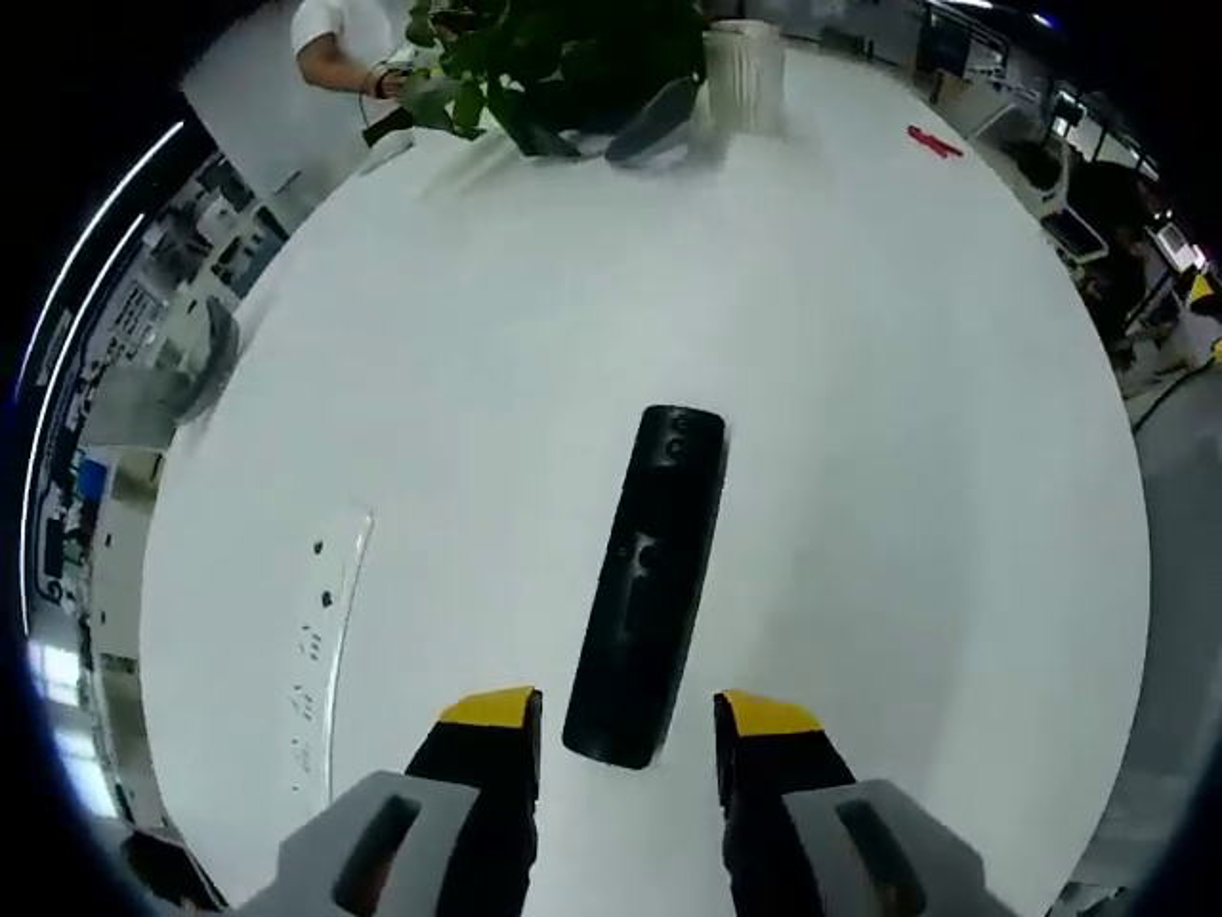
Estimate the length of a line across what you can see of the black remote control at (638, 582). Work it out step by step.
Actual size ~ 4.1 cm
Endpoints: (600, 573), (698, 597)
Apparent size = sqrt((698 - 600)**2 + (597 - 573)**2) = 101 px
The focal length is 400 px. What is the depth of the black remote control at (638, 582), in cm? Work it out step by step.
Depth = focal length * actual size / apparent size = 400 * 4.1 / 101 = 16.2 cm
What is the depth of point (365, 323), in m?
0.256
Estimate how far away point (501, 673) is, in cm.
16.3
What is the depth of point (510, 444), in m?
0.197
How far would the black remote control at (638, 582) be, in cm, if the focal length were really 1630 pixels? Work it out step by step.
Depth = focal length * actual size / apparent size = 1630 * 4.1 / 101 = 66.2 cm
